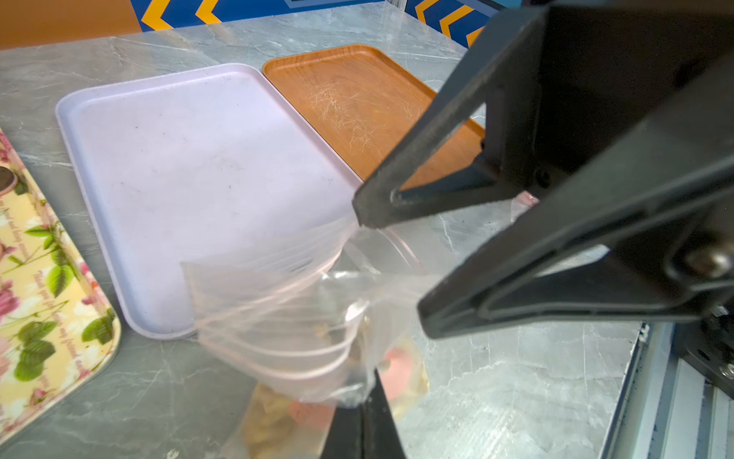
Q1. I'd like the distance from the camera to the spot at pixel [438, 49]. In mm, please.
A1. Around 572 millimetres.

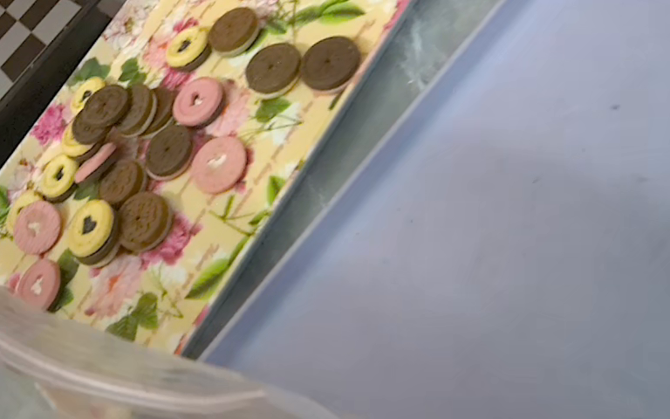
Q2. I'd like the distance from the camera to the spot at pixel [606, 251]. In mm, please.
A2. Around 228 millimetres.

